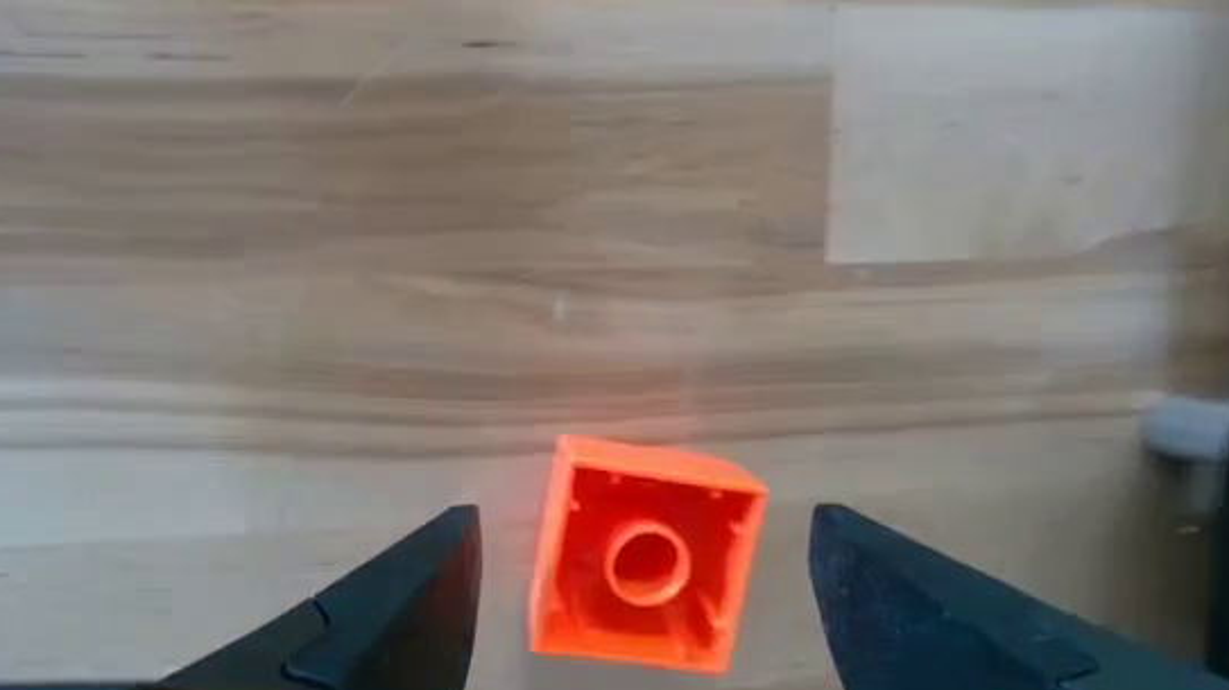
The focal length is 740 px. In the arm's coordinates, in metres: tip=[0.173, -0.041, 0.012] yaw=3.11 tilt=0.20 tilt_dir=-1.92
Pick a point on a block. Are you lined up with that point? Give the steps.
Block: pixel (652, 507)
Where the gripper would land: (646, 516)
Gap right in the picture ≈ 0.002 m
Gap up in the picture ≈ 0.001 m
Picture right, in the arm's axes = (cos(yaw), sin(yaw)) = (cos(3.11), sin(3.11)) = (-1.000, 0.032)
Picture up, in the arm's axes = (-sin(yaw), cos(yaw)) = (-0.032, -1.000)
Move = gap right × picture right + gap up × picture up = 0.002 × (-1.000, 0.032) + 0.001 × (-0.032, -1.000) = (-0.002, -0.001) m
New position = tip + move = (0.173, -0.041) + (-0.002, -0.001) = (0.171, -0.042) m
Distance to move = √((-0.002)² + (-0.001)²) = 0.002 m
Lined up (within 0.02 m)? 0.002 < 0.02, so yes
